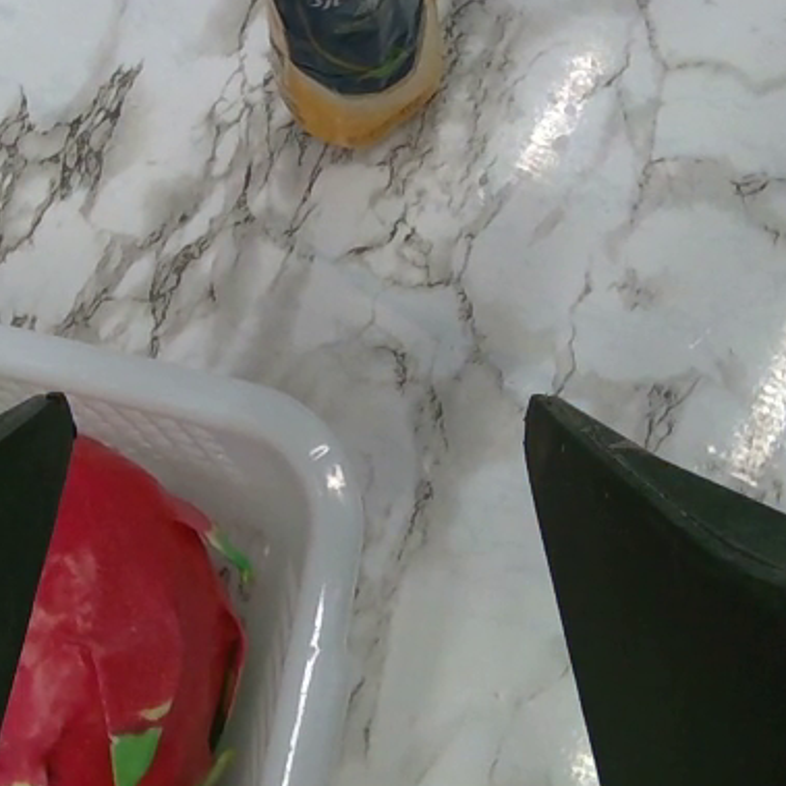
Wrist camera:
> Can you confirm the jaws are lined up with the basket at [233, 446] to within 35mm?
no
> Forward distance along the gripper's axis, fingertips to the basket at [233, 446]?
1.4in.
